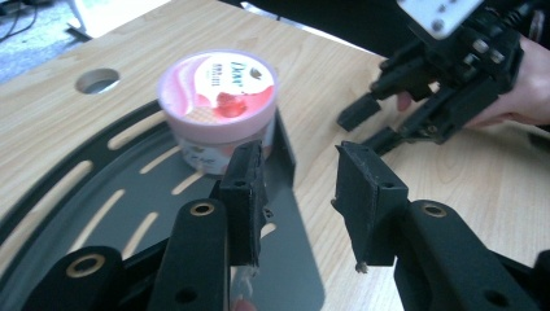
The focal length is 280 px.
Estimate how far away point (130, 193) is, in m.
0.244
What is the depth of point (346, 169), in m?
0.097
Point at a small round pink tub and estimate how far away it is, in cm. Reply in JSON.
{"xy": [218, 86], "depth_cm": 22.5}
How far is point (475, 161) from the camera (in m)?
0.279
